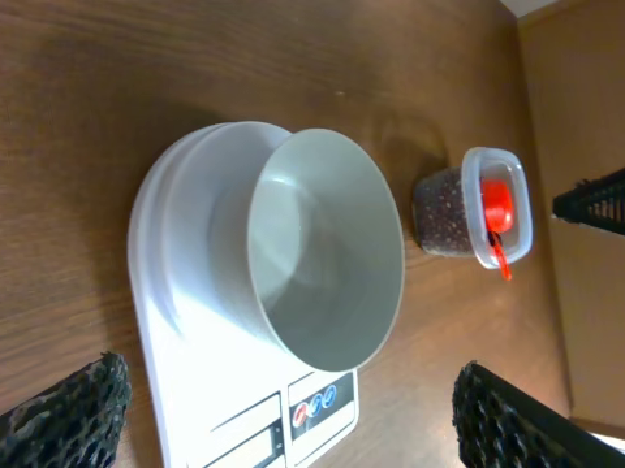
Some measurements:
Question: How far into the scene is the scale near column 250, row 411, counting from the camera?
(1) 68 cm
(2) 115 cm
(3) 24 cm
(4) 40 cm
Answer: 3

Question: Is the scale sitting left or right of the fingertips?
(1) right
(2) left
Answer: 2

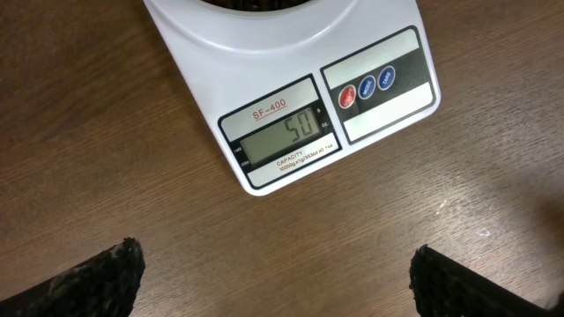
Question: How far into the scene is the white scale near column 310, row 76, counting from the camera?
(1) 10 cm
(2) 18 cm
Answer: 2

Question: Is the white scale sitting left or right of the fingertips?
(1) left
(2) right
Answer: 2

